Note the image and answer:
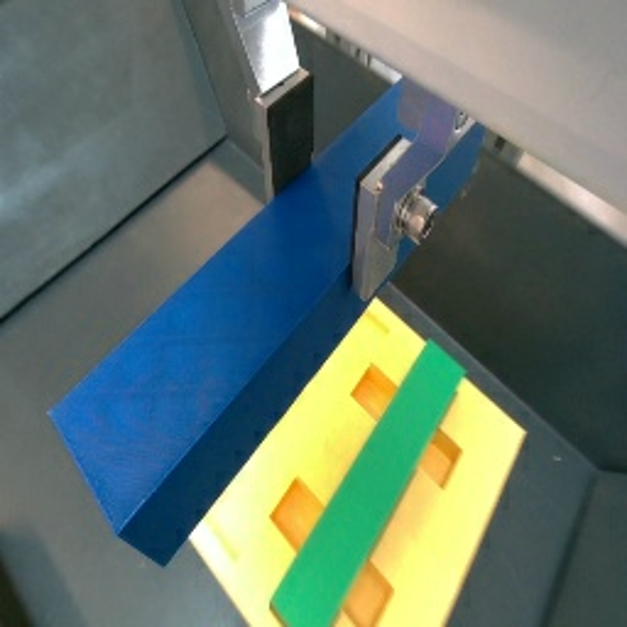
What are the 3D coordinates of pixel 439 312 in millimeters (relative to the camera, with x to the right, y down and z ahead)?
(148, -1, 426)

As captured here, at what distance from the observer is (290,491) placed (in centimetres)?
31.7

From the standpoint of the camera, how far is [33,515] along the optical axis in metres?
0.335

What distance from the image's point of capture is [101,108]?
18.10 inches

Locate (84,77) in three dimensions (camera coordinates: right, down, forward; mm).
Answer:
(-264, -210, 449)

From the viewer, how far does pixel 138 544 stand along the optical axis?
10.6 cm

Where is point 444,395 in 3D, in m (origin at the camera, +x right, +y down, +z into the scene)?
(0.112, 0.050, 0.309)

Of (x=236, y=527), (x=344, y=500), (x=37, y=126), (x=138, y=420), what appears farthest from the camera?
(x=37, y=126)

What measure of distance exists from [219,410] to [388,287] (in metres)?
0.366

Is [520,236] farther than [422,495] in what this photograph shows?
Yes

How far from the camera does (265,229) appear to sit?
0.147m

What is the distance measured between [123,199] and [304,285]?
1.386 feet

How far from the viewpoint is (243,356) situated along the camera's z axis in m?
0.121

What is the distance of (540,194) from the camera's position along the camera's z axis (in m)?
0.304

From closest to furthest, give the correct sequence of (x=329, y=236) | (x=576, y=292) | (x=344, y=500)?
(x=329, y=236), (x=344, y=500), (x=576, y=292)

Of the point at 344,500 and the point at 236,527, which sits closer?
the point at 344,500

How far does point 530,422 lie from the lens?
388 mm

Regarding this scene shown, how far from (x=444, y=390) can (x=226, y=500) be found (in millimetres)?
188

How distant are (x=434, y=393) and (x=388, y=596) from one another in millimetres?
120

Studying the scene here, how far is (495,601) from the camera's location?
0.321m

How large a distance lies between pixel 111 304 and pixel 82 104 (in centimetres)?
18.6

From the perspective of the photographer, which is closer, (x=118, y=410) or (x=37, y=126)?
(x=118, y=410)

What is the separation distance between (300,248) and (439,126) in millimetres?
56
